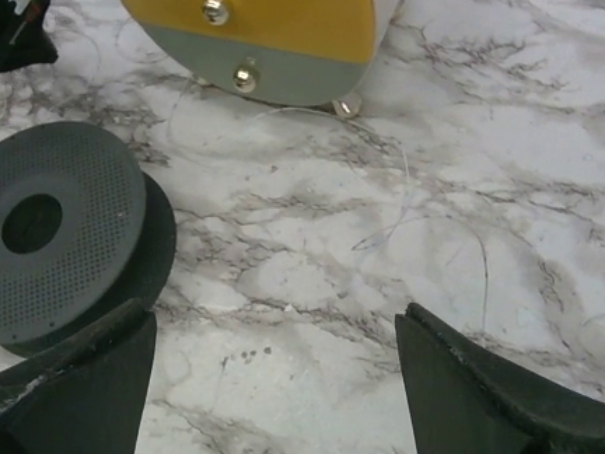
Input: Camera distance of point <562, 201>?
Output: 17.2 in
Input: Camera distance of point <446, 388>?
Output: 3.9 in
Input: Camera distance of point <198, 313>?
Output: 17.8 in
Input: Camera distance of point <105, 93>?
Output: 23.0 in
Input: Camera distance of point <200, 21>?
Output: 17.4 in
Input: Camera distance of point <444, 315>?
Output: 16.3 in
